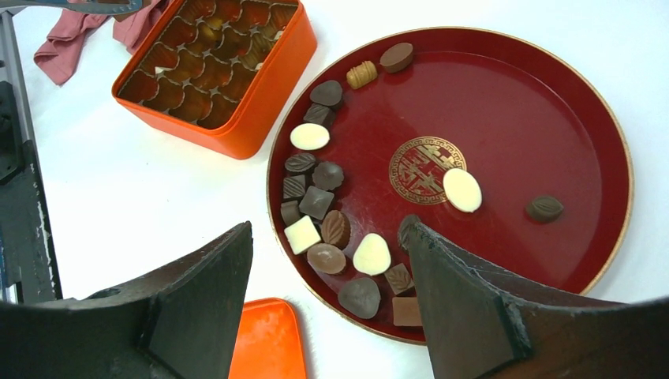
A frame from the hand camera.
Question: How far should the jaws open to grab the chocolate near (358, 296)? Use metres. Digits only.
Answer: 0.032

Question: Of the red plate near (488, 106) and the chocolate near (358, 296), which one is farther from the camera?
Answer: red plate

Question: From the camera, how far is the orange box near (193, 84)? Use metres. Digits only.
Answer: 0.386

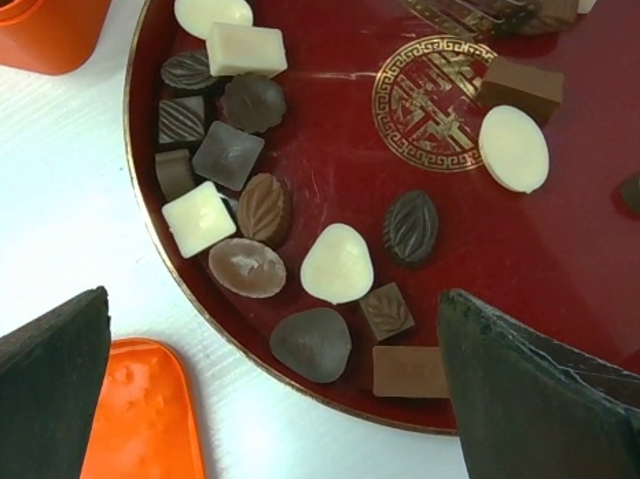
Question: From the camera, how far is the chocolate near (311, 345)? Use metres. Digits only.
Answer: 0.253

